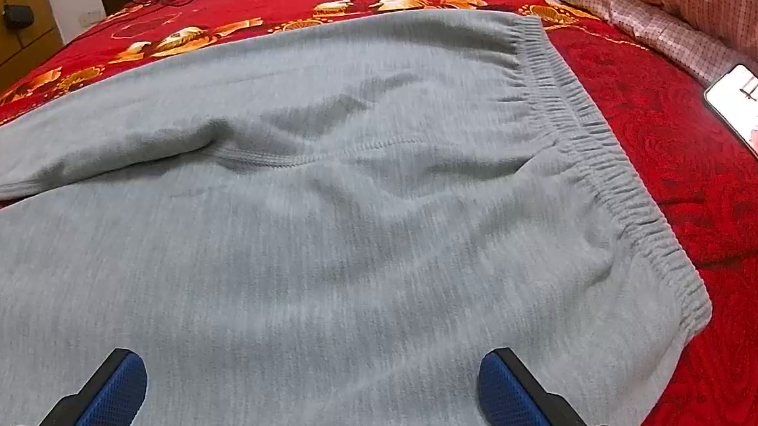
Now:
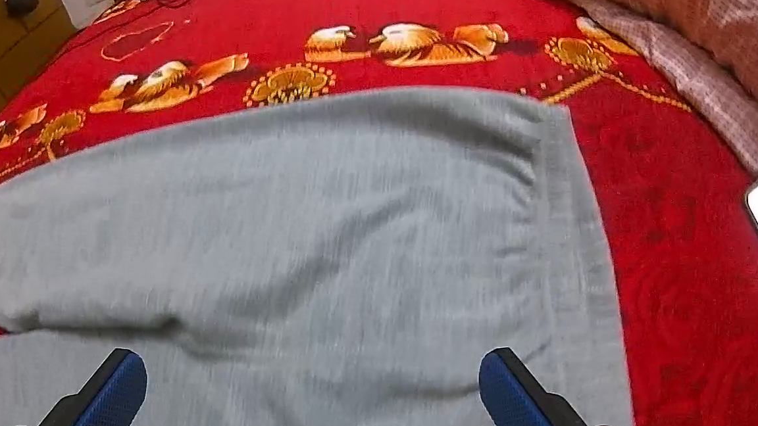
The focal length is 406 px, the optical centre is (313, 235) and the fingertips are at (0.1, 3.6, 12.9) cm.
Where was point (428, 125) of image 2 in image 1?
[426, 37]
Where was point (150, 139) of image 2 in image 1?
[178, 60]
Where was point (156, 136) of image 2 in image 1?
[184, 57]
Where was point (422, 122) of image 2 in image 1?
[422, 35]
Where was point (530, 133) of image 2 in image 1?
[510, 32]
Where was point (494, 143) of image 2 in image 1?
[482, 45]
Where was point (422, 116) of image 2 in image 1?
[421, 29]
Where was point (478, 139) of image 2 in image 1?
[468, 43]
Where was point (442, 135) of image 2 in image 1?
[439, 44]
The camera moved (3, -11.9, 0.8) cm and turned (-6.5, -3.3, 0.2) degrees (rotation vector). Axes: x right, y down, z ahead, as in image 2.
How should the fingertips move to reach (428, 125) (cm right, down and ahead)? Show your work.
In image 1: (426, 37)
Lens distortion: too large to triangulate
Depth by eye ≈ 25.8 cm
Right of the camera ≈ 7.7 cm
Down from the camera ≈ -7.4 cm
Offset = (right, down, depth) - fingertips = (7.7, -7.4, 25.8) - (0.1, 3.6, 12.9) = (7.6, -11.0, 12.9) cm
If I closed now, would that point be between the fingertips? no
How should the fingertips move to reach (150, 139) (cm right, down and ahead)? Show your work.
In image 1: (178, 60)
Lens distortion: too large to triangulate
Depth by eye ≈ 31.6 cm
Right of the camera ≈ -13.8 cm
Down from the camera ≈ -8.1 cm
Offset = (right, down, depth) - fingertips = (-13.8, -8.1, 31.6) - (0.1, 3.6, 12.9) = (-13.9, -11.7, 18.7) cm
If I closed now, would that point be between the fingertips? no
